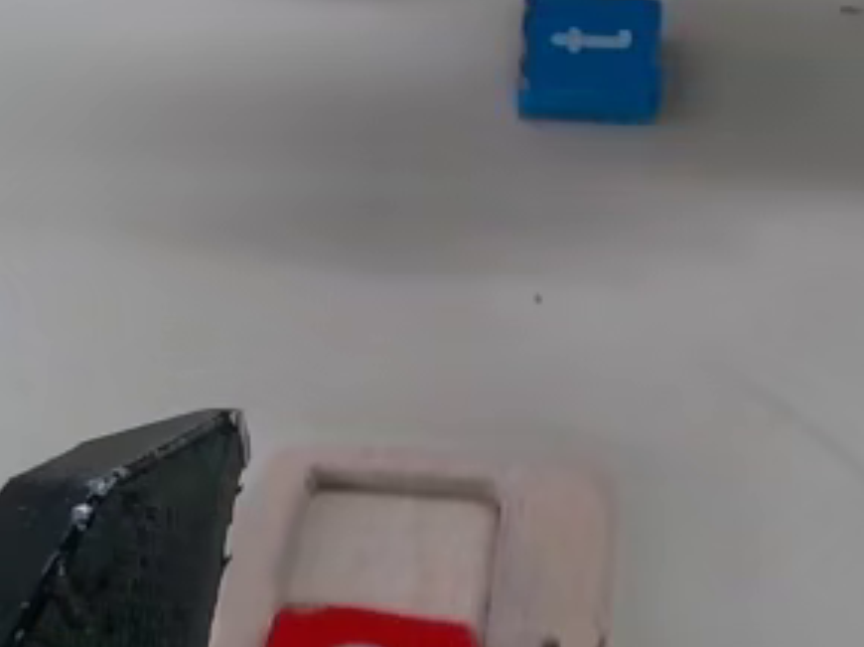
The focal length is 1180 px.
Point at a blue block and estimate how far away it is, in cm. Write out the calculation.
Position in the image: (591, 49)
Opposite edges: (525, 56), (656, 56)
Span in the image = 656 - 525 = 131 px
True span ≈ 2.7 cm
Depth = focal length * true span / span in the image = 1180 * 2.7 / 131 = 24.3 cm
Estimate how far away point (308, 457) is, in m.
0.200
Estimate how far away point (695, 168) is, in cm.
24.2
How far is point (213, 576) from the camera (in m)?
0.095
